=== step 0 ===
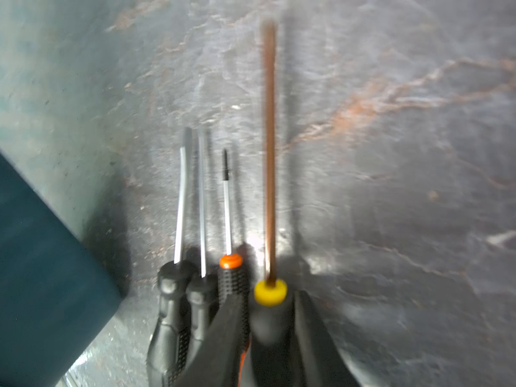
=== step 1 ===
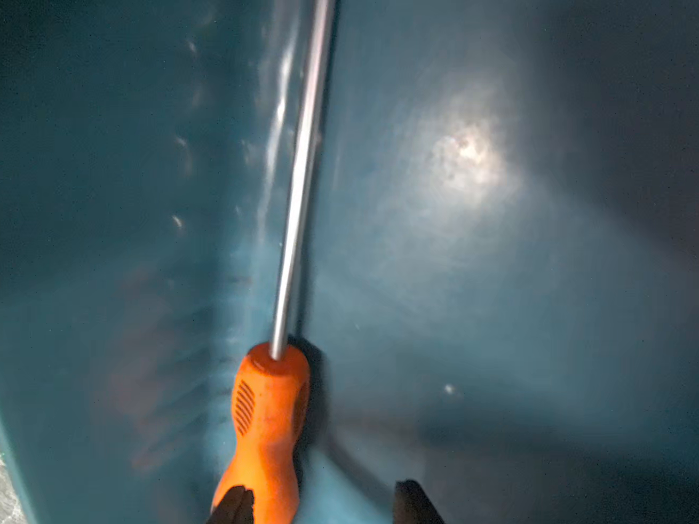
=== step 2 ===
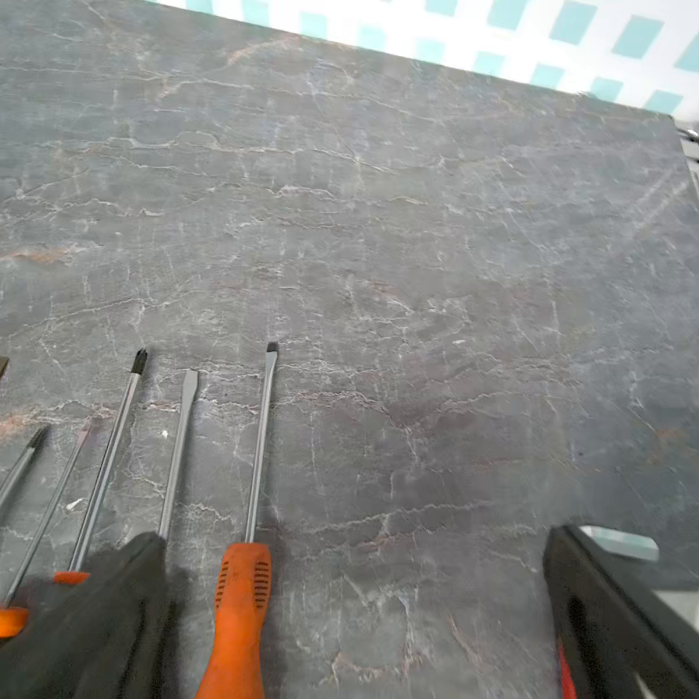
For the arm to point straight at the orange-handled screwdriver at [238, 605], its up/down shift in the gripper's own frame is 7.3 cm down.
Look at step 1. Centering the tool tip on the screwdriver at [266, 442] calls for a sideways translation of 1.6 cm to the left.
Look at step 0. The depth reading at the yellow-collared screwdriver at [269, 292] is 8.4 cm.
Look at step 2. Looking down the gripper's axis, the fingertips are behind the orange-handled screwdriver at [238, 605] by 3.4 cm.
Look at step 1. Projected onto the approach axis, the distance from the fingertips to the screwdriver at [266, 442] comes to 1.6 cm.
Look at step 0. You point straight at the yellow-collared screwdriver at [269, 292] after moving 0.1 cm to the right and 1.7 cm up.
